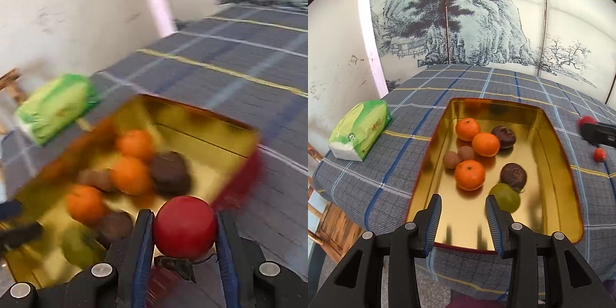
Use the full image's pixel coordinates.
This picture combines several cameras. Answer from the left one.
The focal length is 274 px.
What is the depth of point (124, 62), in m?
0.573
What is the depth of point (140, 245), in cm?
9.2
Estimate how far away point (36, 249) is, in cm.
25.5
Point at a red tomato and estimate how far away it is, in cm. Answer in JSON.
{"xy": [184, 227], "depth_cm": 10.4}
